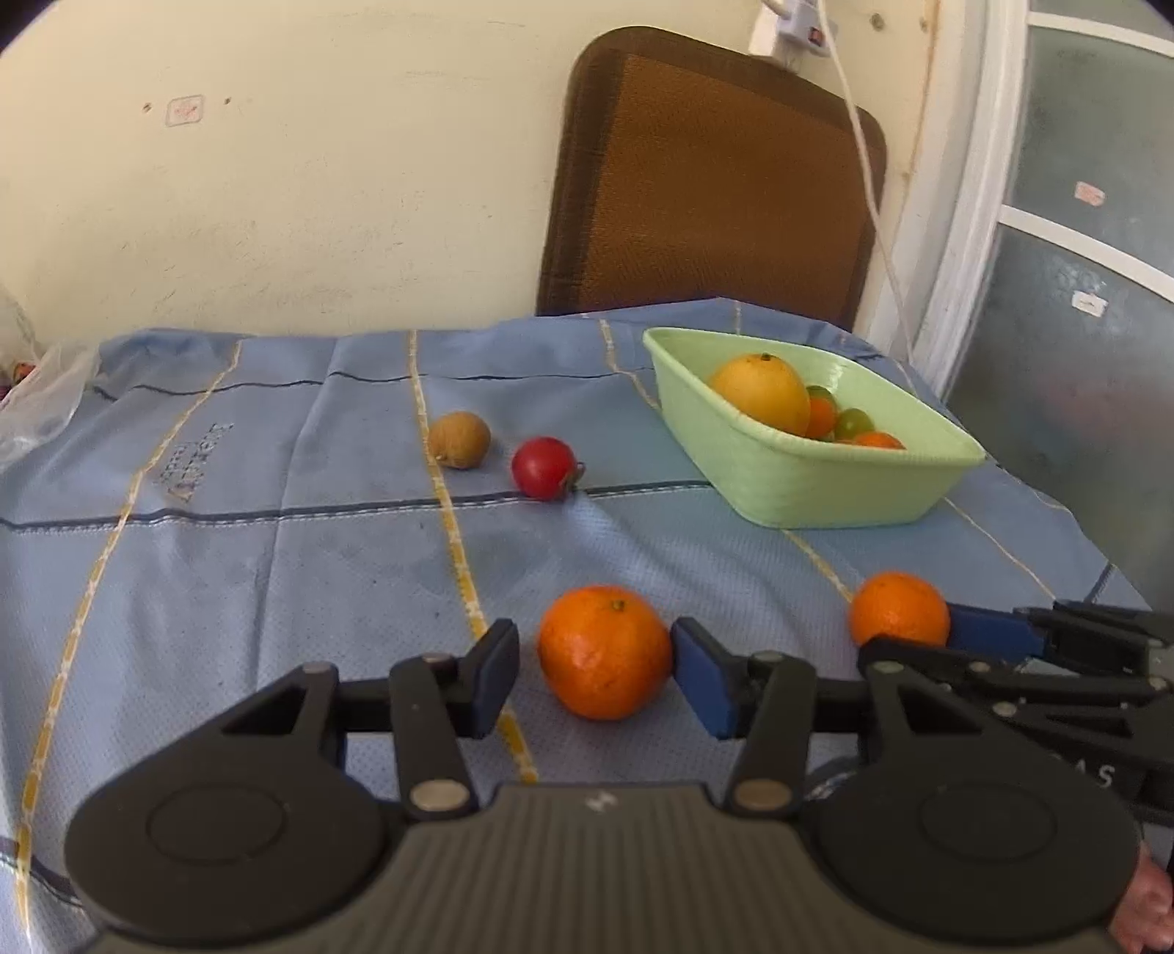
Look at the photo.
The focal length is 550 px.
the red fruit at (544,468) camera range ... 23cm.
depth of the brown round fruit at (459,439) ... 24cm.
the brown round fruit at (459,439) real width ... 3cm.
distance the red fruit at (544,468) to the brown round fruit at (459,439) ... 4cm.
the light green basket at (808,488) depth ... 23cm.
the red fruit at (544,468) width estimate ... 3cm.
